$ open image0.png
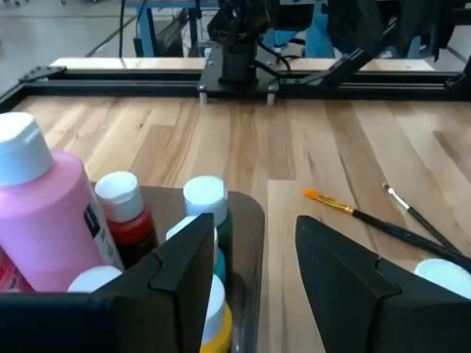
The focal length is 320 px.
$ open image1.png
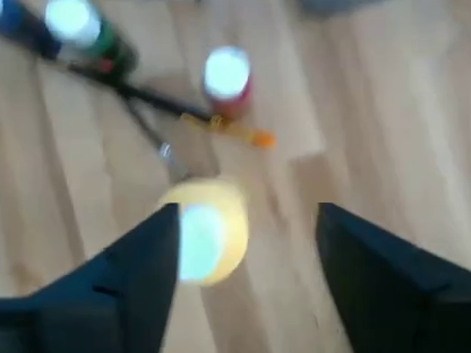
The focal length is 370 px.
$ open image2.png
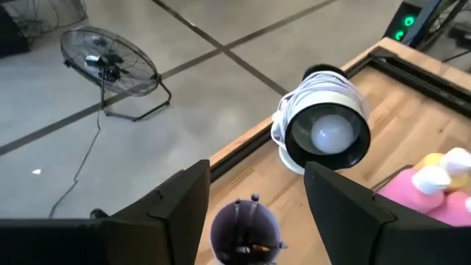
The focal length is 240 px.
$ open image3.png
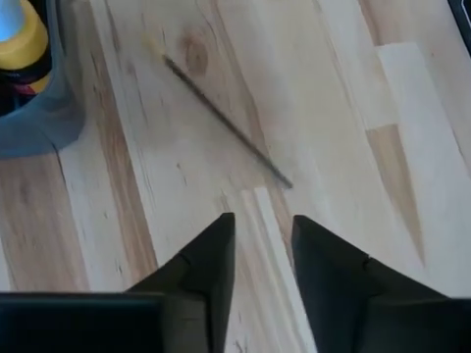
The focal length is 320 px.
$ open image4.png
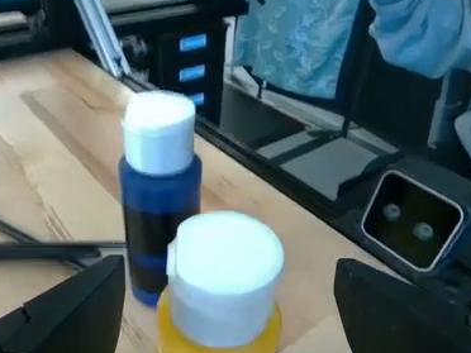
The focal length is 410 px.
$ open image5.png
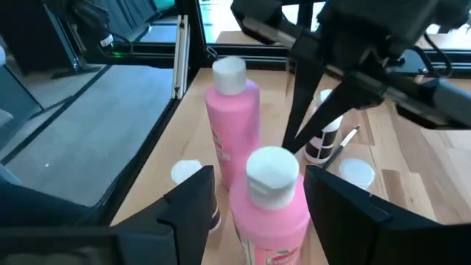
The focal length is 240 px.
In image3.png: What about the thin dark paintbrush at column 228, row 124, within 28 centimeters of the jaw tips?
Yes.
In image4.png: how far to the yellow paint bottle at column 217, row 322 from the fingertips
Looks like 2 centimeters.
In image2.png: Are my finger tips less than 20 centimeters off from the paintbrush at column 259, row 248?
Yes.
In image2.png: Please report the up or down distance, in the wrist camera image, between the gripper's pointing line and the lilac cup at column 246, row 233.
Jog 14 centimeters down.
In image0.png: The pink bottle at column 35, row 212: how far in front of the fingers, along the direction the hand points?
3 centimeters in the pointing direction.
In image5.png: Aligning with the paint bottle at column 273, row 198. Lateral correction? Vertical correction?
Correction is 1 centimeter to the right and 2 centimeters down.
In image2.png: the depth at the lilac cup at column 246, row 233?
About 26 centimeters from the camera.
